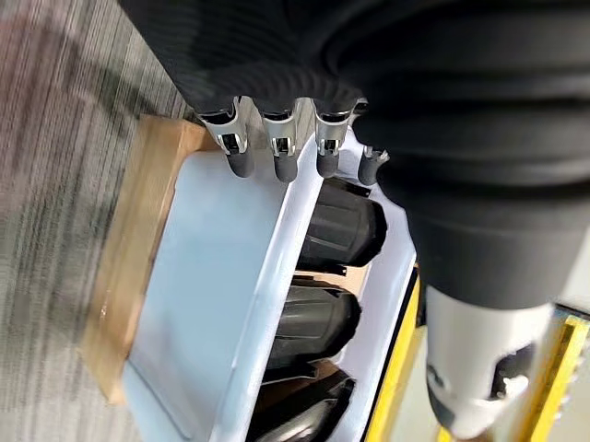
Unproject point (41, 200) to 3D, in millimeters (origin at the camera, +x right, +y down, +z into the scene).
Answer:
(-423, -61, 469)

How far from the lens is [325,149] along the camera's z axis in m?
0.16

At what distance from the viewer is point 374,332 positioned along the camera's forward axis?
1.792ft

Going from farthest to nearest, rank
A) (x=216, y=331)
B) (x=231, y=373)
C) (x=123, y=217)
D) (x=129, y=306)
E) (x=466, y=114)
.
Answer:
(x=123, y=217)
(x=129, y=306)
(x=216, y=331)
(x=231, y=373)
(x=466, y=114)

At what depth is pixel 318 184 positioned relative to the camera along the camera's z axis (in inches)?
9.93

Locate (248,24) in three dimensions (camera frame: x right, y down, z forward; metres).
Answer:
(-0.012, -0.047, 0.064)

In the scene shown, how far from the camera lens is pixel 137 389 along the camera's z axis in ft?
1.35

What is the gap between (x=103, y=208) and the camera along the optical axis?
0.53 m

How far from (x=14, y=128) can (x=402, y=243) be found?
65.5 cm

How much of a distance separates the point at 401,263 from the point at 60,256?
23.86 inches

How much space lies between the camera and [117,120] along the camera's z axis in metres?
0.52

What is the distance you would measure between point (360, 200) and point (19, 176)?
53.0 centimetres

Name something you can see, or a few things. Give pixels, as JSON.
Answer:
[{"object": "wooden board", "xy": [130, 267]}]

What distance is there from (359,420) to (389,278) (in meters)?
0.27

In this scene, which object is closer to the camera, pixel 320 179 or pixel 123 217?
pixel 320 179

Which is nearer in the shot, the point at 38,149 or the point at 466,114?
the point at 466,114

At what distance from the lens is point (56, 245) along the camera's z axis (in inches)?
19.50

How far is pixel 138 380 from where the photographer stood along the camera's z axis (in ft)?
1.36
